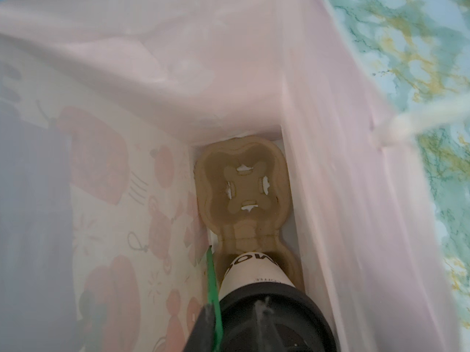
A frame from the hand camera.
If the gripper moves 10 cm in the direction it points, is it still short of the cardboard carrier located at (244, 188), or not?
Yes.
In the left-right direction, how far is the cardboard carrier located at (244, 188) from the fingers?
Right: 2.0 cm.
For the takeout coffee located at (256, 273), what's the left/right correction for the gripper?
Right: 2.0 cm.
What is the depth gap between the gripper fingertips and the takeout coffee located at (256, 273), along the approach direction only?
7.1 cm.
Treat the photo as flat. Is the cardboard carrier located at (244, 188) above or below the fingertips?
Above.
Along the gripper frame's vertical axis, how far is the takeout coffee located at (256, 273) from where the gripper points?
Down: 5.5 cm.
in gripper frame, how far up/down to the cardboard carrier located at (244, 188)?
Down: 6.5 cm.
